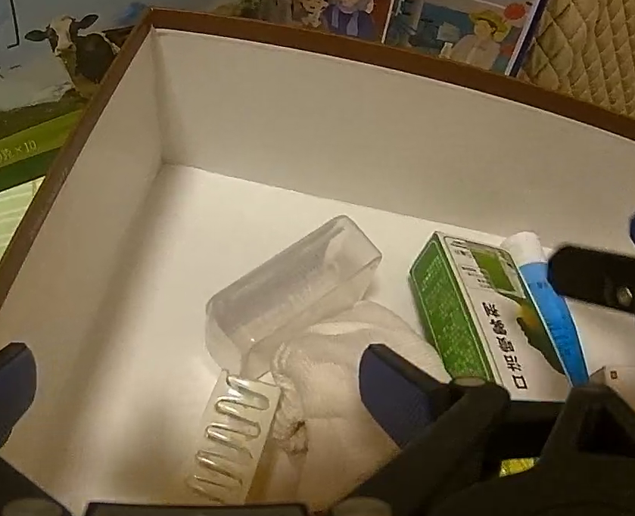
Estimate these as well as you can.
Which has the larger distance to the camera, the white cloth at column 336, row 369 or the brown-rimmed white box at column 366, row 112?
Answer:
brown-rimmed white box
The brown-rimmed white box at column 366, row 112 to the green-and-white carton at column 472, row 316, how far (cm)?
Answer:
11.7
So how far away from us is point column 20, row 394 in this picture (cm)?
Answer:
11.9
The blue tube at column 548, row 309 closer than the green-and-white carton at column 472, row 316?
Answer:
No.
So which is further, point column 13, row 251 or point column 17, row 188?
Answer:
point column 17, row 188
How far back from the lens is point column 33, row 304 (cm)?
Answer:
19.0
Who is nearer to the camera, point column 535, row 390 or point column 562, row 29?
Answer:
point column 535, row 390
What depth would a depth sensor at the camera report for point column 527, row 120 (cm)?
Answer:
27.4
